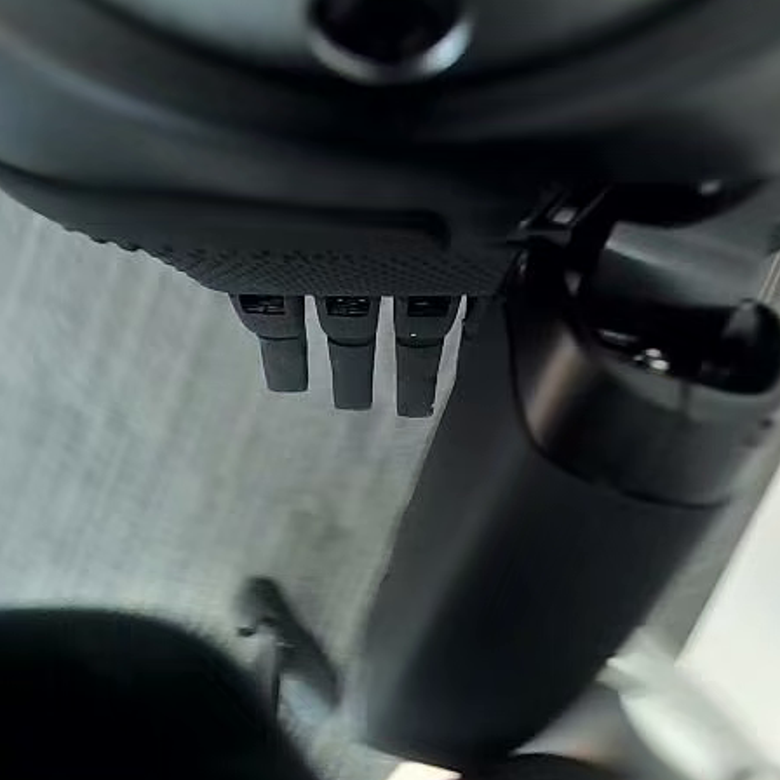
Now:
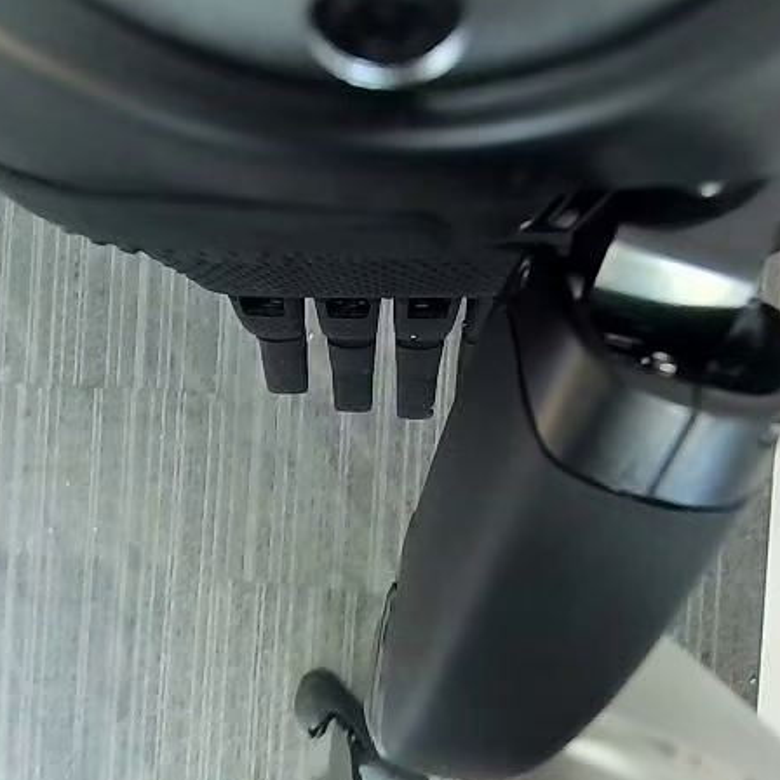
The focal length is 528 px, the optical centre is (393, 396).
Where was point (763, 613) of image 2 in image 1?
[695, 630]
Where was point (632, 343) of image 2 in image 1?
on the gripper
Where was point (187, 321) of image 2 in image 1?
hidden
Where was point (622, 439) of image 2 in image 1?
moved
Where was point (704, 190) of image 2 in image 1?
on the gripper
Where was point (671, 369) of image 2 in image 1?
on the gripper
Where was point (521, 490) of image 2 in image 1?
on the gripper
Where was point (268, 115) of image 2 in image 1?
on the gripper
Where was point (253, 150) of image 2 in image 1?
on the gripper
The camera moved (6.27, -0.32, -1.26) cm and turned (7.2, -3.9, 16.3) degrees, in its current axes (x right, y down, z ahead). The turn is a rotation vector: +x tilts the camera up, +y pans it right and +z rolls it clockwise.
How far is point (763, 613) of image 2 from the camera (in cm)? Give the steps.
Same point in image 1: (695, 630)
Lens distortion: small
Without the rotation = (695, 630) rotated by (-7.2, 3.9, -16.3) degrees = (834, 614)
Parallax in x = 834 − 763 = 71 px
Pixels from centre = 834 − 393 = 441 px
Depth = (focal length × move right − pixels from centre × move ahead) / parallax = (528 × 6.27 − 441 × (-1.26)) / 71 = (3310.56 − (-555.66)) / 71 = 3866.22 / 71 = 54.5 cm
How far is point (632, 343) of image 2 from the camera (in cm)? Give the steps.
Same point in image 1: it moves with the camera, so can't triangulate
Depth by eye ≈ 6.6 cm
